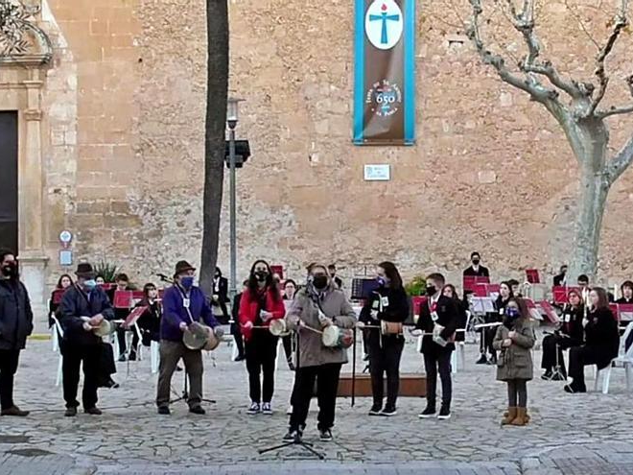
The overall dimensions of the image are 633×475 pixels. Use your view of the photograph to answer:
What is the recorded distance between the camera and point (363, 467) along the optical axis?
354 inches

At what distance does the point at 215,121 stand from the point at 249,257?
1133cm

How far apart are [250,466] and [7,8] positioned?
13.8 ft

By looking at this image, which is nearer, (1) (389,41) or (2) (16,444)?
(2) (16,444)

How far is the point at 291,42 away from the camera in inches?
1031

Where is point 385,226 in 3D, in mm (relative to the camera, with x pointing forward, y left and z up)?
(26003, -1650, 254)

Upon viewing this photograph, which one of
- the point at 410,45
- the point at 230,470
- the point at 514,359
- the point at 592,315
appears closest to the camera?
the point at 230,470

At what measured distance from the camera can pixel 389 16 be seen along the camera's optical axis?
2572 centimetres

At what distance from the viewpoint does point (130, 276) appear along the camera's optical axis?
85.8ft

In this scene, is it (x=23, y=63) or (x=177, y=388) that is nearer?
(x=177, y=388)

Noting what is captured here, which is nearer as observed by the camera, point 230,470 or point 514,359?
point 230,470

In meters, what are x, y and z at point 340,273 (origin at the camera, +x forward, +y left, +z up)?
(26.11, -0.59, -0.86)

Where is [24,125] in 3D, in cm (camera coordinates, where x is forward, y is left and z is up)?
(2628, 708, 272)

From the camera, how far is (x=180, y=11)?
26340 millimetres

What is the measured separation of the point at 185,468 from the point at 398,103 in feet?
57.9

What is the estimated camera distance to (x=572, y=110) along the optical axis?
20.6m

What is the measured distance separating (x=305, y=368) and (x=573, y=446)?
8.25 feet

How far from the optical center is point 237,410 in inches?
481

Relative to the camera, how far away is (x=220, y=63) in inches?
593

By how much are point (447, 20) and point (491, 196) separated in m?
4.35

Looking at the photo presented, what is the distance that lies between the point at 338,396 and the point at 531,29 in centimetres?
900

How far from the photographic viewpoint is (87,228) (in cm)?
2637

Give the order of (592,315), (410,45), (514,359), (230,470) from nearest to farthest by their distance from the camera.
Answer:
1. (230,470)
2. (514,359)
3. (592,315)
4. (410,45)
